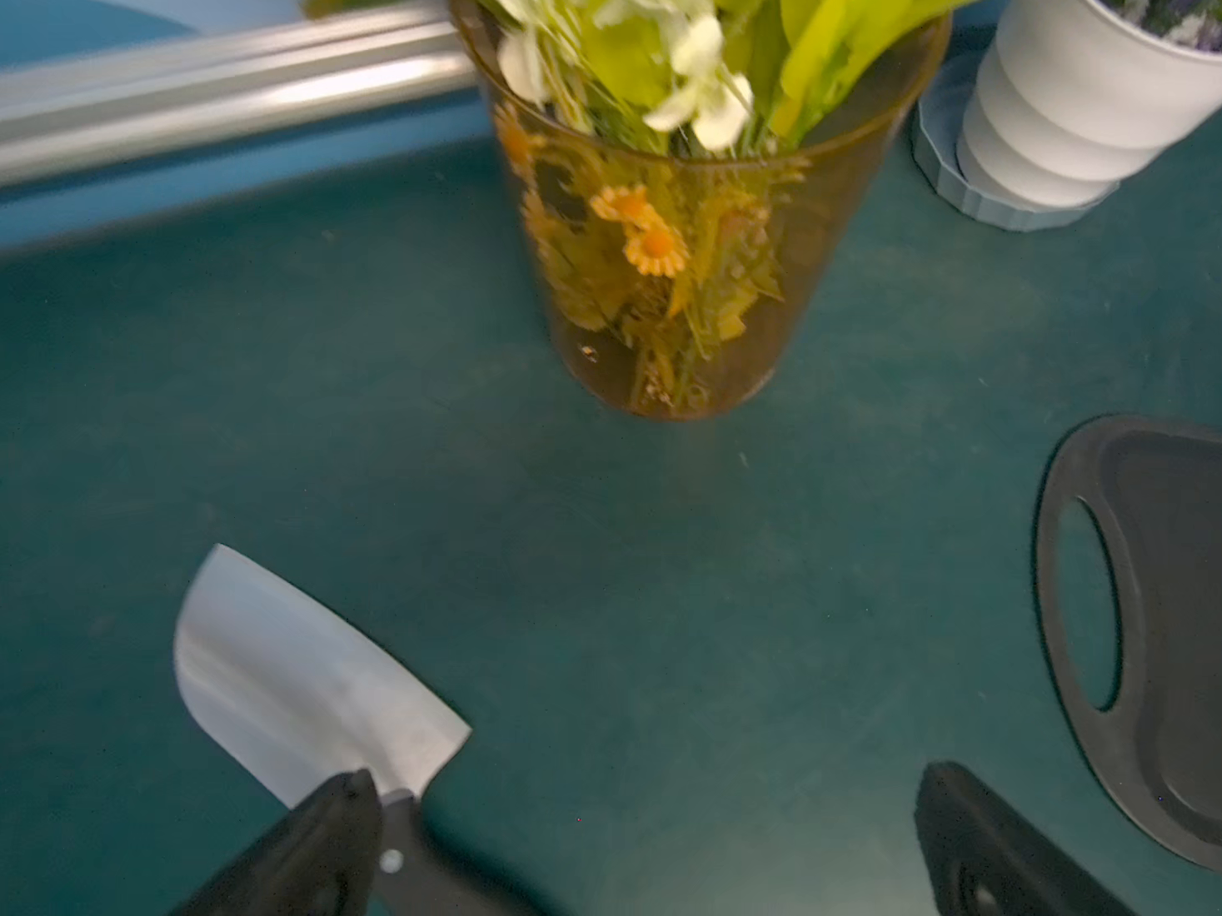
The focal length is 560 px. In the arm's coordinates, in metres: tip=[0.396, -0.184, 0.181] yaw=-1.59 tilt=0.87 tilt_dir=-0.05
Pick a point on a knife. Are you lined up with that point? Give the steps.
Knife: at (303, 679)
Where the gripper would land if lowered vertically: (640, 731)
Offset right in the picture ≈ -0.150 m
Offset up in the picture ≈ 0.020 m
Picture right, in the arm's axes = (cos(yaw), sin(yaw)) = (cos(-1.59), sin(-1.59)) = (-0.019, -1.000)
Picture up, in the arm's axes = (-sin(yaw), cos(yaw)) = (1.000, -0.019)
Move = offset right × picture right + offset up × picture up = -0.150 × (-0.019, -1.000) + 0.020 × (1.000, -0.019) = (0.023, 0.150) m
Target = tip + move = (0.396, -0.184) + (0.023, 0.150) = (0.419, -0.034) m
Distance to move = √(0.023² + 0.150²) = 0.152 m
Lined up (within 0.02 m)? 0.152 ≥ 0.02, so no
